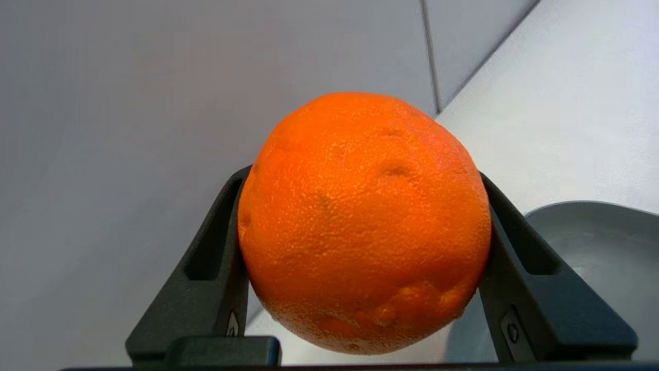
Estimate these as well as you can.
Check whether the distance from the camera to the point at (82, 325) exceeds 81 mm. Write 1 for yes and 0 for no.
1

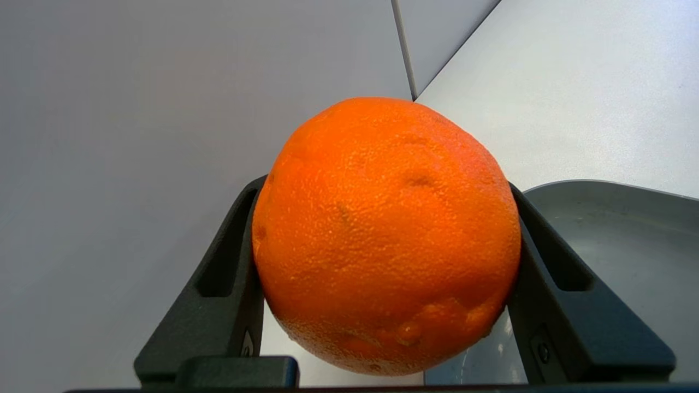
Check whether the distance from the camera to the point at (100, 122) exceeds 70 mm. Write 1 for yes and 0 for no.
1

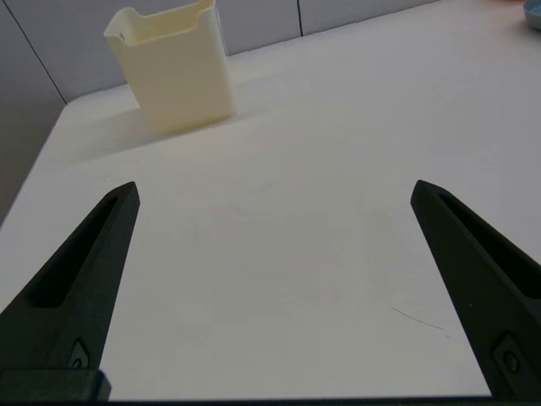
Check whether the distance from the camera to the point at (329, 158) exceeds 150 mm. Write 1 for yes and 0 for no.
1

